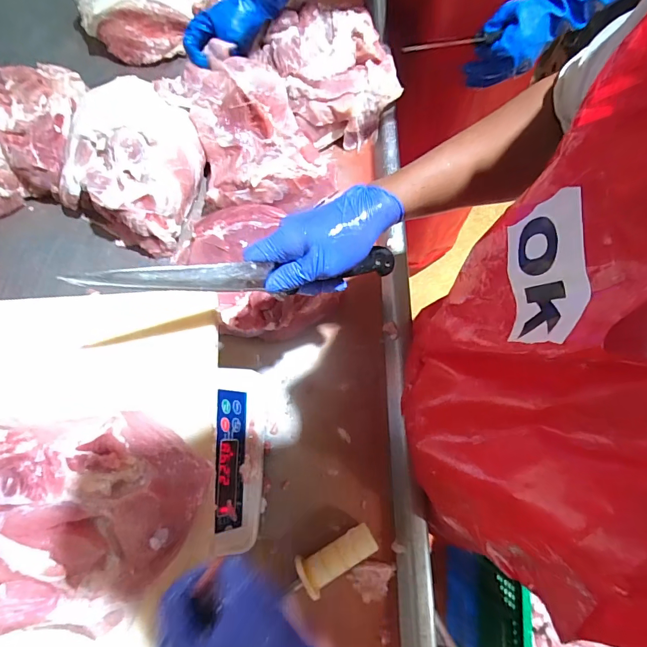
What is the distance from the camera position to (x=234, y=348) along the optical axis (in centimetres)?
61.1

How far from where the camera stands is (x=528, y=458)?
0.798ft

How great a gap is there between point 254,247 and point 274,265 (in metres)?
0.025

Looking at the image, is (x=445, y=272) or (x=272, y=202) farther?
(x=445, y=272)

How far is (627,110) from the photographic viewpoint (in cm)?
18.6

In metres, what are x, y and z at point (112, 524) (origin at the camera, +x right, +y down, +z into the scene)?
(-0.172, 0.164, 0.325)

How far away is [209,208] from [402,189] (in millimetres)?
415

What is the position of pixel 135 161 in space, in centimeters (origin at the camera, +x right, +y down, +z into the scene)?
(-28.3, -24.4, 60.0)

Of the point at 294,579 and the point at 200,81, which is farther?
the point at 200,81

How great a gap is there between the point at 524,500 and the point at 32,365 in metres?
0.501

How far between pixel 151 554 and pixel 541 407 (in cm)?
31.7

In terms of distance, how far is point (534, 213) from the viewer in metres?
0.234

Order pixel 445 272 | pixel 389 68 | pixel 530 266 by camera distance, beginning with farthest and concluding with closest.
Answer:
1. pixel 445 272
2. pixel 389 68
3. pixel 530 266

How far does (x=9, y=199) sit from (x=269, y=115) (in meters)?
0.445

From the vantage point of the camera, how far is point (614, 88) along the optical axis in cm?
19.3

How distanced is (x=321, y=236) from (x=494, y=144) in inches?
7.12

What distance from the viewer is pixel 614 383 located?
0.199m

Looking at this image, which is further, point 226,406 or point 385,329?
point 385,329

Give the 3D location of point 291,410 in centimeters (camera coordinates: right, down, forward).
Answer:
(-4.7, 12.9, 58.7)

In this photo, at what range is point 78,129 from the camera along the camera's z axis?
1.997 ft

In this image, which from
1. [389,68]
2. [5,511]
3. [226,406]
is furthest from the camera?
[389,68]

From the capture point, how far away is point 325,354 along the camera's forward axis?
0.607 meters

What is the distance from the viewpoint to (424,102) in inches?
31.19
